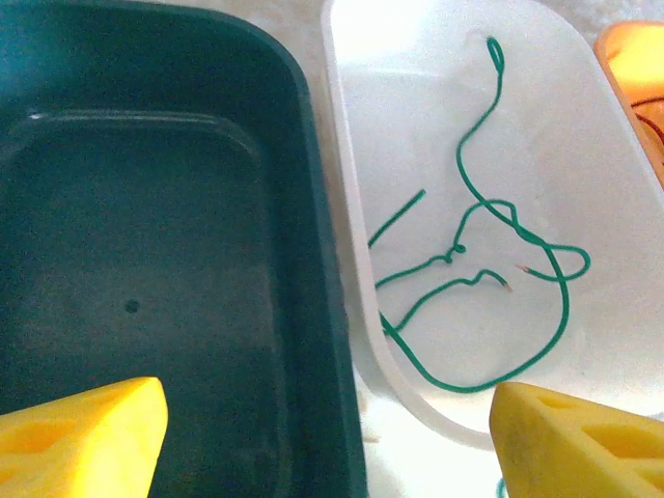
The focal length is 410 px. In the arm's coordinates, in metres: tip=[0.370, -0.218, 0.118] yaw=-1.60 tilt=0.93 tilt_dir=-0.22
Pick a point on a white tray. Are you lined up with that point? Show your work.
White tray: pixel (415, 125)
Where the gripper would land, going straight down: (273, 423)
Gap right in the picture ≈ 0.081 m
Gap up in the picture ≈ 0.181 m
Picture right, in the arm's axes = (cos(yaw), sin(yaw)) = (cos(-1.60), sin(-1.60)) = (-0.029, -1.000)
Picture up, in the arm's axes = (-sin(yaw), cos(yaw)) = (1.000, -0.029)
Move = gap right · picture right + gap up · picture up = 0.081 · (-0.029, -1.000) + 0.181 · (1.000, -0.029) = (0.179, -0.086) m
Target = tip + move = (0.370, -0.218) + (0.179, -0.086) = (0.549, -0.304) m
Distance to move = √(0.179² + (-0.086)²) = 0.199 m
Lined up (within 0.02 m)? 0.199 ≥ 0.02, so no
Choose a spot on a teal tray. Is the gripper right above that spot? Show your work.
Teal tray: pixel (156, 259)
Where the gripper would land, going straight down: (273, 423)
Gap right in the picture ≈ -0.062 m
Gap up in the picture ≈ 0.072 m
Picture right, in the arm's axes = (cos(yaw), sin(yaw)) = (cos(-1.60), sin(-1.60)) = (-0.029, -1.000)
Picture up, in the arm's axes = (-sin(yaw), cos(yaw)) = (1.000, -0.029)
Move = gap right · picture right + gap up · picture up = -0.062 · (-0.029, -1.000) + 0.072 · (1.000, -0.029) = (0.074, 0.060) m
Target = tip + move = (0.370, -0.218) + (0.074, 0.060) = (0.444, -0.158) m
Distance to move = √(0.074² + 0.060²) = 0.095 m
Lined up (within 0.02 m)? 0.095 ≥ 0.02, so no
